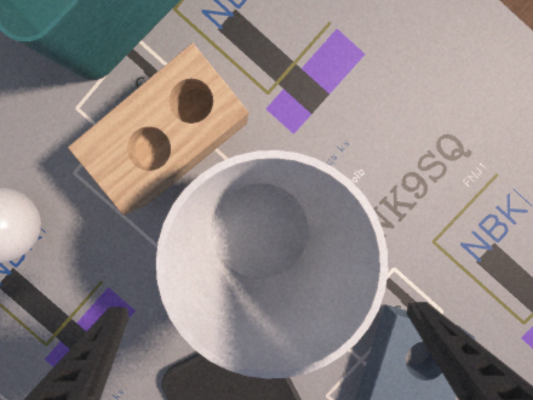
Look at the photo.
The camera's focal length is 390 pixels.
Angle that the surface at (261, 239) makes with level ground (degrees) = 0 deg
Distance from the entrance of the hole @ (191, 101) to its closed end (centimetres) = 2.7 cm
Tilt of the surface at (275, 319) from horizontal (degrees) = 81 deg
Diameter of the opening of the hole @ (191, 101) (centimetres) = 2.1 cm
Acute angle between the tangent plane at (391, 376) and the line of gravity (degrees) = 90 deg
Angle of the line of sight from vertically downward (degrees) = 6 deg
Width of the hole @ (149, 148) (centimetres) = 2.1 cm
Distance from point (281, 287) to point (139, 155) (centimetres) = 10.8 cm
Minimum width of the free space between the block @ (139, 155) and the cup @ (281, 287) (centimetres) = 1.6 cm
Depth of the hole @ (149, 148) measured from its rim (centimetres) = 1.5 cm
